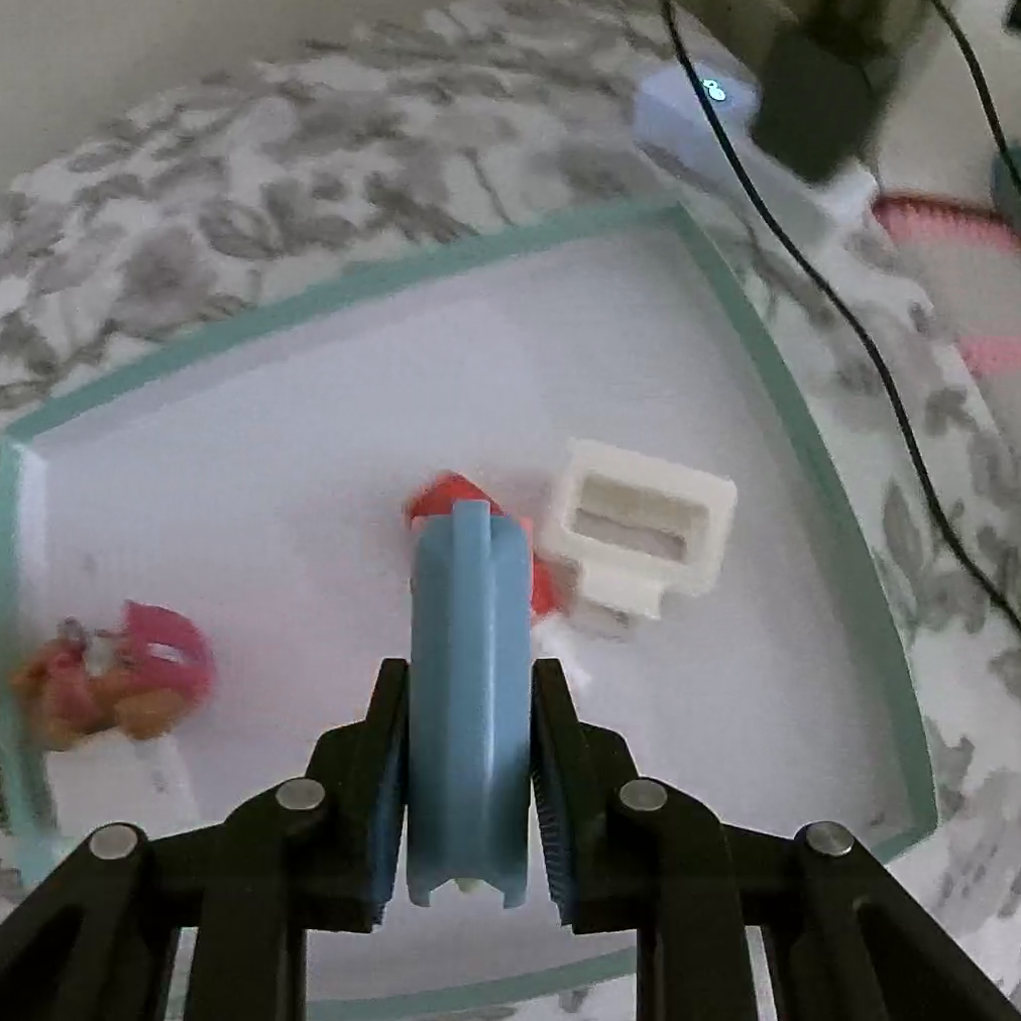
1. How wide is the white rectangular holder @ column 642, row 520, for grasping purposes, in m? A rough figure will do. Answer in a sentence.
The width of the white rectangular holder @ column 642, row 520 is 0.05 metres.
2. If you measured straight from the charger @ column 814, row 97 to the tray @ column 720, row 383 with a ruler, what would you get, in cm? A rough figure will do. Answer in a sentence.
The segment joining the charger @ column 814, row 97 and the tray @ column 720, row 383 has a length of 12 centimetres.
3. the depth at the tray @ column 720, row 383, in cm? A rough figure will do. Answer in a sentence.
The camera is separated from the tray @ column 720, row 383 by 20 centimetres.
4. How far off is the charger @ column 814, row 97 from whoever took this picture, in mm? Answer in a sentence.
The range from the camera to the charger @ column 814, row 97 is 162 millimetres.
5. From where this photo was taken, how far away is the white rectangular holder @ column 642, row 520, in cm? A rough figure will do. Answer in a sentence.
Measured from the camera, the white rectangular holder @ column 642, row 520 is 17 centimetres away.
